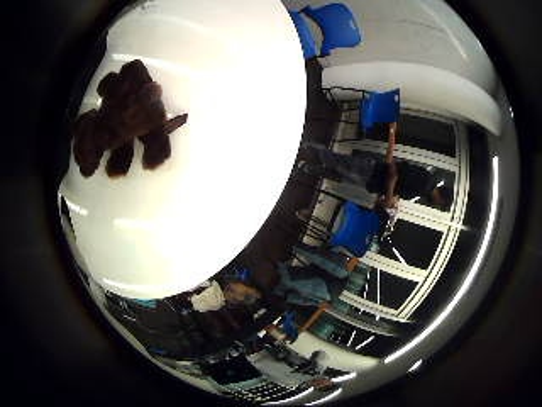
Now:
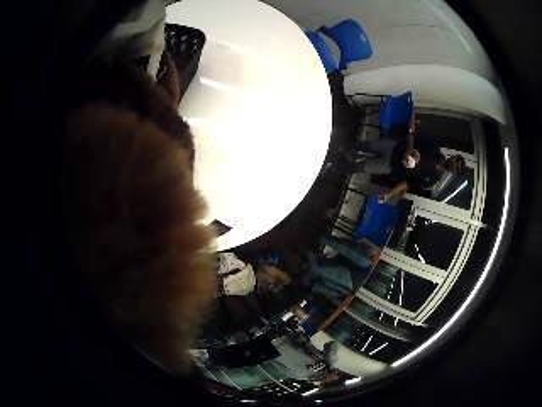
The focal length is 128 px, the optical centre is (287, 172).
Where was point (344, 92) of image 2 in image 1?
[322, 84]
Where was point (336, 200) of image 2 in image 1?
[308, 201]
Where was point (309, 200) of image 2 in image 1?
[281, 202]
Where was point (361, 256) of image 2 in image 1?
[337, 267]
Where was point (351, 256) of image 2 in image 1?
[326, 267]
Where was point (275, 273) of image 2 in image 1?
[243, 291]
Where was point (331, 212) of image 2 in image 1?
[303, 214]
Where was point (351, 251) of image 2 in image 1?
[326, 262]
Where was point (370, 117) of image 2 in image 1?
[347, 114]
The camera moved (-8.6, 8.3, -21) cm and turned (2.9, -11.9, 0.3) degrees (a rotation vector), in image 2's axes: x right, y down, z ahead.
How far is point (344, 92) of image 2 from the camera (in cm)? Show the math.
In image 1: (322, 84)
Lens distortion: too large to triangulate
Depth by eye: about 180.9 cm
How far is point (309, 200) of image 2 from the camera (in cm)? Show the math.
In image 1: (281, 202)
Lens distortion: small
Corrected for the turn = (281, 202) rotated by (-2.9, 11.9, -0.3) degrees = (308, 209)
Disparity in y = 209 - 200 = 9 px, too small to triangulate
Depth by eye: about 178.4 cm
